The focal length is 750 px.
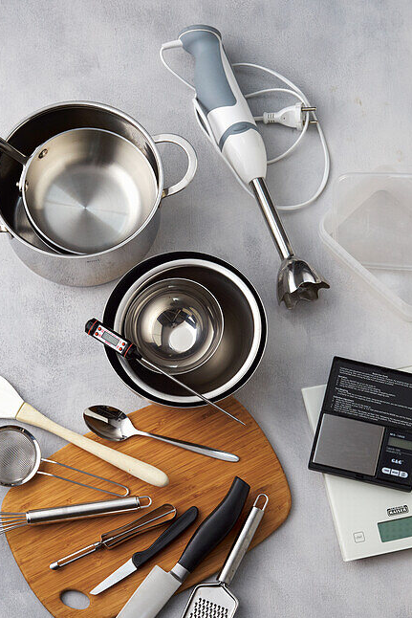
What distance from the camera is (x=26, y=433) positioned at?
3.33 feet

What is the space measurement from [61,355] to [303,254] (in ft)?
1.27

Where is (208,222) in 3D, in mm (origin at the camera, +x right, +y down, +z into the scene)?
(4, -128, 1131)

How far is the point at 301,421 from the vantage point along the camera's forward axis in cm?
104

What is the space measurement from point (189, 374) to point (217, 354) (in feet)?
0.15

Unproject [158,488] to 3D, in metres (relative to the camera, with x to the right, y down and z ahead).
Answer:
(-0.07, 0.24, 1.00)

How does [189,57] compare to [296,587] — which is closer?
[296,587]

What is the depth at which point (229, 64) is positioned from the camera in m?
1.18

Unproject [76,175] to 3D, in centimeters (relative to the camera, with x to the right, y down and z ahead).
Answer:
(-18, -19, 107)

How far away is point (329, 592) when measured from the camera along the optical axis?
99cm

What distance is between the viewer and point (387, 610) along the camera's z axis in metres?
0.99

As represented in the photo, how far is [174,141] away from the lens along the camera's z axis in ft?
3.34

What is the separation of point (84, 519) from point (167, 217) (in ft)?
1.50

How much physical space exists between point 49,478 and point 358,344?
48 cm

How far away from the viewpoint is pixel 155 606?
3.10ft

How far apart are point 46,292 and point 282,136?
1.42ft

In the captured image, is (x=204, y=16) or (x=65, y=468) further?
(x=204, y=16)

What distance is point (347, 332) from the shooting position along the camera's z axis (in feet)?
3.57

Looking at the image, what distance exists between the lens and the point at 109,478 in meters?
1.00

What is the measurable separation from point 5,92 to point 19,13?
138mm
